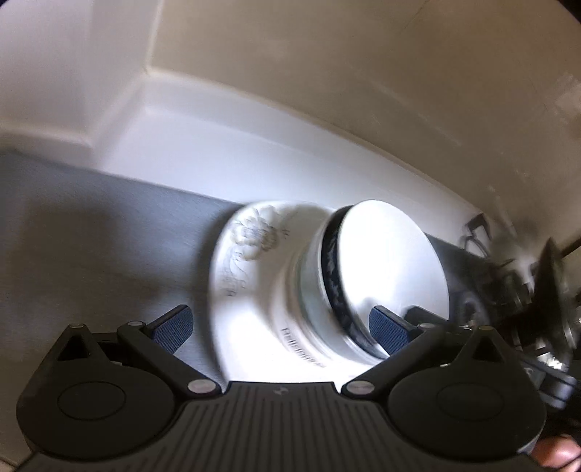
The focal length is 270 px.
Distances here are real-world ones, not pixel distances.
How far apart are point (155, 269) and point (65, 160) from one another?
6.39 inches

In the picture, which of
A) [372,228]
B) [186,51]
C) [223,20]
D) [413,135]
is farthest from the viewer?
[413,135]

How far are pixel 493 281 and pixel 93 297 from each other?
0.701 m

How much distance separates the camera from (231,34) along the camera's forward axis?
0.803 feet

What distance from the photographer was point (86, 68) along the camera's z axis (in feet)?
0.456

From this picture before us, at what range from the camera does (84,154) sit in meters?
0.207

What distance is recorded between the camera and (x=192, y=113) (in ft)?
1.067

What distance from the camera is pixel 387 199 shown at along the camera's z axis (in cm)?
42.6

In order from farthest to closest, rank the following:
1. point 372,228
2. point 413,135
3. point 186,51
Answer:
point 413,135 > point 186,51 > point 372,228

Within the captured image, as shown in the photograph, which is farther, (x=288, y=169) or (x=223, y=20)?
(x=288, y=169)

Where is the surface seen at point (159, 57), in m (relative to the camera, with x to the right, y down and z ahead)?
(-0.163, -0.236, 0.258)

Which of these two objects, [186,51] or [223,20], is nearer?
[223,20]

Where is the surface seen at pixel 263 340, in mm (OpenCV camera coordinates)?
(-18, 80, 206)

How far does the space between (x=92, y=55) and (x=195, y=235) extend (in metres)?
0.196

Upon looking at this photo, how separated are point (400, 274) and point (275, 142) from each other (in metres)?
0.279

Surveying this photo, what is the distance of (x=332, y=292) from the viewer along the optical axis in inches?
5.85

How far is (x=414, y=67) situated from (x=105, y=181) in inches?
15.46

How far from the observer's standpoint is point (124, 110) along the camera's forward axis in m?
0.236

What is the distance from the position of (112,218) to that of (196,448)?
0.243 meters

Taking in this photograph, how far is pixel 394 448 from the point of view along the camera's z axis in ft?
0.124

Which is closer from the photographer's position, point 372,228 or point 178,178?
point 372,228

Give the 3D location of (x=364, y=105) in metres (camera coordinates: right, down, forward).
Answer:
(0.109, -0.189, 0.332)

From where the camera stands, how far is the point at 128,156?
0.866ft
